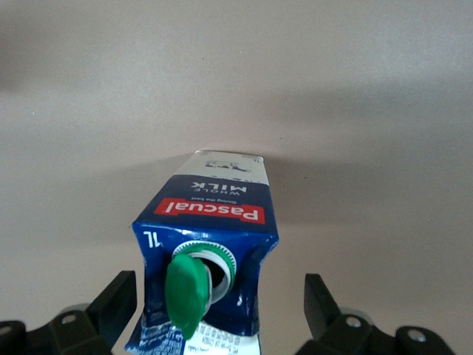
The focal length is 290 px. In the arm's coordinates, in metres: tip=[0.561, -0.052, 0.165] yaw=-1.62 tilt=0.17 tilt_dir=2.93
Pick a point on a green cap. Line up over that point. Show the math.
Green cap: at (188, 286)
Where the gripper would land: (220, 289)
Error right in the image ≈ -0.009 m
Error up in the image ≈ 0.027 m
Image right, in the arm's axes = (cos(yaw), sin(yaw)) = (cos(-1.62), sin(-1.62)) = (-0.049, -0.999)
Image up, in the arm's axes = (-sin(yaw), cos(yaw)) = (0.999, -0.049)
Move = error right × image right + error up × image up = -0.009 × (-0.049, -0.999) + 0.027 × (0.999, -0.049) = (0.027, 0.008) m
Goal = tip + move = (0.561, -0.052) + (0.027, 0.008) = (0.588, -0.044) m
Length of the move = √(0.027² + 0.008²) = 0.028 m
Lined up to begin with (within 0.02 m)? 0.028 ≥ 0.02, so no
